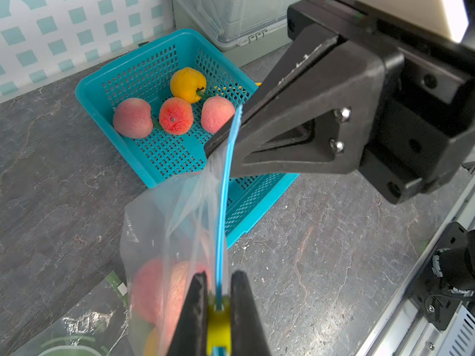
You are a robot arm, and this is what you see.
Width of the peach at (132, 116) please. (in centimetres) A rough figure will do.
Approximately 7 centimetres.

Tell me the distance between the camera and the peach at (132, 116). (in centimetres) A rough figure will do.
The depth is 47 centimetres.

